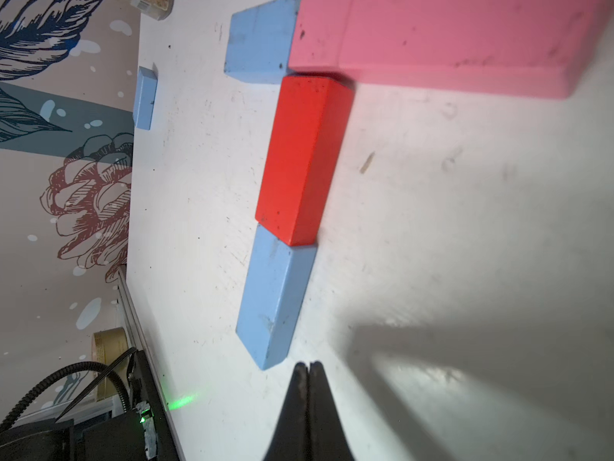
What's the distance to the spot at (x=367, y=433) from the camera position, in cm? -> It's 9.8 cm away.
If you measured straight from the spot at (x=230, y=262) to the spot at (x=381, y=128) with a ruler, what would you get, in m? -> ~0.126 m
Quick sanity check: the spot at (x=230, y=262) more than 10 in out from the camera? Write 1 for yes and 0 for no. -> 0
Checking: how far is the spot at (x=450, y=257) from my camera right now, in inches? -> It's roughly 3.0 in from the lens.
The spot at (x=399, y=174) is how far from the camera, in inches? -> 3.4 in or so.
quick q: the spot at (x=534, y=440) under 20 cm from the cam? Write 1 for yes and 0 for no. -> 1
